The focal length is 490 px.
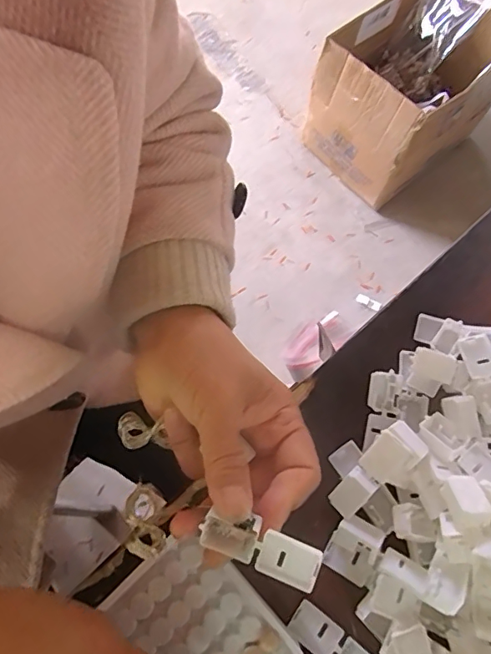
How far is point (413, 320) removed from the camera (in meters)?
0.345

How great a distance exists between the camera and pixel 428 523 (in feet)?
0.938

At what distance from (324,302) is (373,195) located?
0.934 feet

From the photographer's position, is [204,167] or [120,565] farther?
[204,167]

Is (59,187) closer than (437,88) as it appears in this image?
Yes

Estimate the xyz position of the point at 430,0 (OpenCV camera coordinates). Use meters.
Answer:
(0.411, -0.725, 1.046)

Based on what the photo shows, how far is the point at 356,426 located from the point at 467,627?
0.120 metres

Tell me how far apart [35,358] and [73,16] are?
0.508ft

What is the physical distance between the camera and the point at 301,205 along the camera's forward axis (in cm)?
118.5

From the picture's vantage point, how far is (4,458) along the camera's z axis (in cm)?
39.1

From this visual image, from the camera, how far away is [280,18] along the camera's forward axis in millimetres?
1415

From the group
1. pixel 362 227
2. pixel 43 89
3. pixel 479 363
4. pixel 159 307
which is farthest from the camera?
pixel 362 227

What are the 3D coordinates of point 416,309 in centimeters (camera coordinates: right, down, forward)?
(12.2, -1.3, 34.7)

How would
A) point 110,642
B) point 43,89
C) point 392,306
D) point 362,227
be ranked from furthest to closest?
point 362,227, point 392,306, point 110,642, point 43,89

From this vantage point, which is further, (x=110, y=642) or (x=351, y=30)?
(x=351, y=30)

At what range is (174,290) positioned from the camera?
11.17 inches

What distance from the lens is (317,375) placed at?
0.332 metres

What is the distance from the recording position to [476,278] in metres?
0.363

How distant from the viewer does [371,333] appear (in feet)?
1.116

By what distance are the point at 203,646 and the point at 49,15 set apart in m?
0.309

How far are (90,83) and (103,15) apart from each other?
0.089 feet

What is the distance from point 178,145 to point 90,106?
0.114 meters

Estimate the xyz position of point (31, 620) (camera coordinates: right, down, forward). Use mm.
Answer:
(-93, 127, 220)
